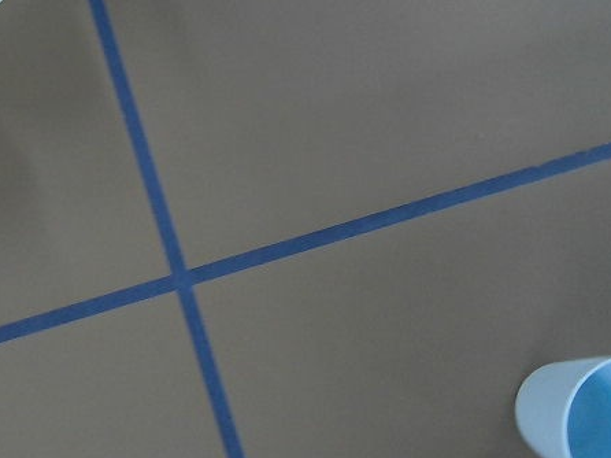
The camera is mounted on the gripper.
**Question:** Please estimate how far the spot at pixel [30, 23] lies from the spot at pixel [580, 177]. [m] Roughly is fine. Leave out the unit.
**Answer:** 0.36

**Question:** depth from camera for the spot at pixel [159, 394]
[m] Roughly is fine. Leave out the unit.
**Answer:** 0.37

**Question:** Along the viewing direction, how far away is the spot at pixel [260, 423]? [m] Roughly is fine. Leave out the unit.
**Answer:** 0.38

**Question:** Report the depth value at the spot at pixel [577, 342]. [m] Roughly is fine. Leave out the unit.
**Answer:** 0.40

**Question:** How far back from the lens is the spot at pixel [473, 324]? [m] Roughly is fine. Leave out the unit.
**Answer:** 0.39

**Question:** Work out how far the spot at pixel [260, 423] is from the spot at pixel [159, 394]. [m] Roughly is fine. Leave out the unit.
**Answer:** 0.06

